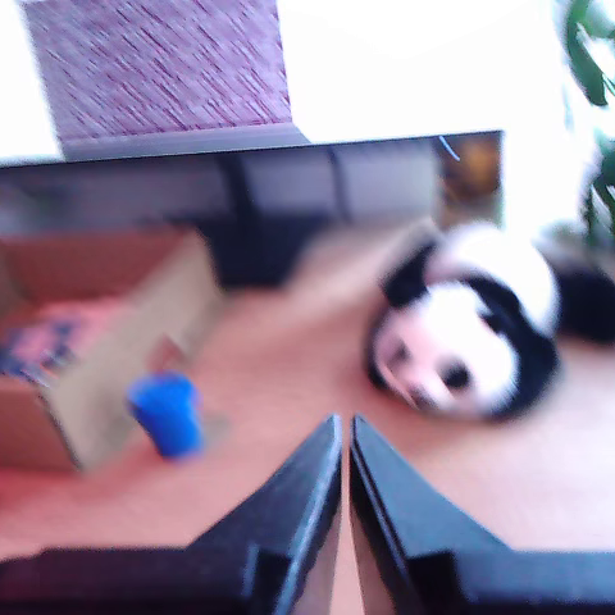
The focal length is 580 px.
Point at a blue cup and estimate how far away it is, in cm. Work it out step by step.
Location: (168, 413)
Opposite edges: (156, 374), (180, 458)
Size in the image = √((180 − 156)² + (458 − 374)²) = 87 px
Actual size ≈ 5.1 cm
Depth = focal length × actual size / size in the image = 580 × 5.1 / 87 = 34.0 cm
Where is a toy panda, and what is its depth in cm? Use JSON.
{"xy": [479, 335], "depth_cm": 31.2}
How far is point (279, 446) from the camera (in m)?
0.337
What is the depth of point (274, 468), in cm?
32.4
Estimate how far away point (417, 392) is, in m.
0.317
